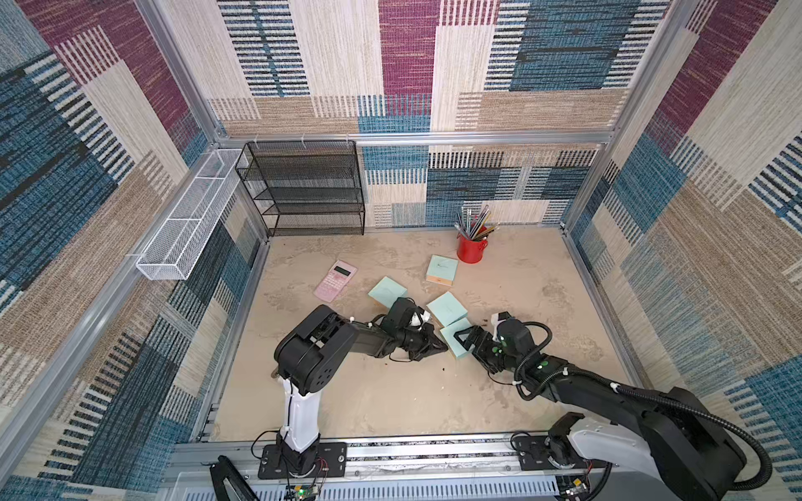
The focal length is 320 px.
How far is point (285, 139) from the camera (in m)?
0.942
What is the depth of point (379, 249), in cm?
117.2
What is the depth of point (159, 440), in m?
0.729
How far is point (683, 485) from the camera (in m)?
0.425
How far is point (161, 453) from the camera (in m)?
0.731
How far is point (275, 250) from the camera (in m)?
1.179
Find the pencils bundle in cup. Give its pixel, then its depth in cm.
(472, 226), 108.5 cm
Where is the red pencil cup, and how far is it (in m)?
(468, 251), 1.109 m
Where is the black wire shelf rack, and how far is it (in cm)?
(304, 177), 108.5 cm
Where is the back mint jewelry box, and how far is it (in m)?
(440, 270), 1.064 m
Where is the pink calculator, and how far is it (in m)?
(330, 286), 1.049 m
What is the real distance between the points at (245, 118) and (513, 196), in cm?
91.2
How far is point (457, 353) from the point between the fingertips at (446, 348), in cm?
4.1
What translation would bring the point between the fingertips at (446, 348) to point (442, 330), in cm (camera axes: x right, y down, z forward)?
-1.1, -4.8, 1.2
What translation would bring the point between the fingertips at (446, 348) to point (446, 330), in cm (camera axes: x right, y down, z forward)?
0.2, -4.9, 1.4
